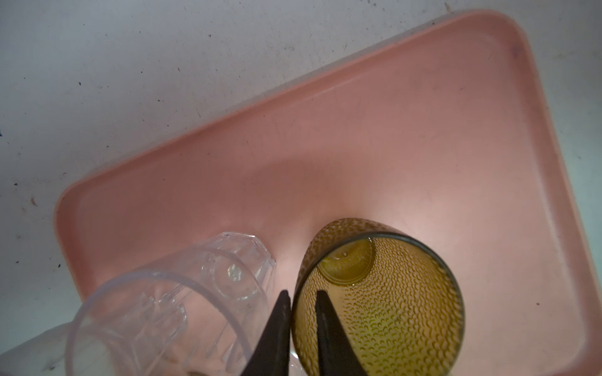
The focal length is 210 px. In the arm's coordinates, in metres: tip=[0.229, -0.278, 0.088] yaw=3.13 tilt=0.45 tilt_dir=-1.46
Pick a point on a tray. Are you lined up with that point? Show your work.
Tray: at (412, 141)
Going straight down, the gripper lands at: (306, 249)
Gap right in the picture ~ 0.080 m
Gap up in the picture ~ 0.079 m
Picture right, in the arm's axes = (cos(yaw), sin(yaw)) = (cos(3.13), sin(3.13)) = (-1.000, 0.012)
Picture up, in the arm's axes = (-sin(yaw), cos(yaw)) = (-0.012, -1.000)
Move = gap right * picture right + gap up * picture up = 0.080 * (-1.000, 0.012) + 0.079 * (-0.012, -1.000) = (-0.081, -0.078) m
Target = tip + move = (0.229, -0.278) + (-0.081, -0.078) = (0.148, -0.356) m
Length of the move = sqrt((-0.081)**2 + (-0.078)**2) = 0.112 m
Lined up (within 0.02 m)? 0.112 >= 0.02, so no
